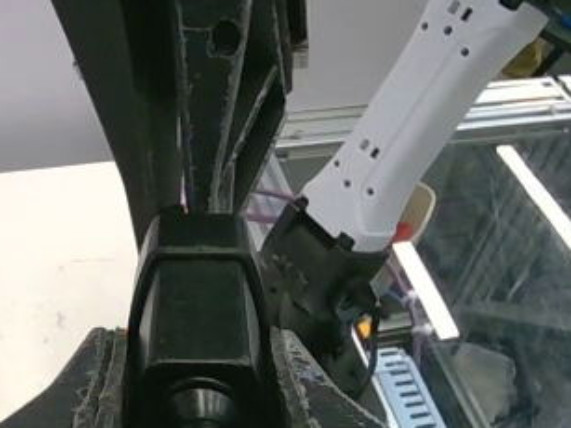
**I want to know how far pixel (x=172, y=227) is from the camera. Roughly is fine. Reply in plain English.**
Estimated at 0.15 m.

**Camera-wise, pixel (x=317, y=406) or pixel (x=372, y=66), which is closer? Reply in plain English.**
It's pixel (x=317, y=406).

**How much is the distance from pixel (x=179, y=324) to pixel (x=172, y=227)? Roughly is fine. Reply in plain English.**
It comes to 0.03 m.

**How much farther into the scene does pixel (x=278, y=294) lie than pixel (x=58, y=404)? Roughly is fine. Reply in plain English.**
That's about 0.48 m.

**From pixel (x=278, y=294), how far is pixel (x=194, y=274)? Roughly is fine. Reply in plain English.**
Looks like 0.44 m.

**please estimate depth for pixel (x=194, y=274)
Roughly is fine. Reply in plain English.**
Estimated at 0.13 m.

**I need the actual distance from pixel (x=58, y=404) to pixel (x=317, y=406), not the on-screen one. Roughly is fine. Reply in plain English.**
~0.04 m

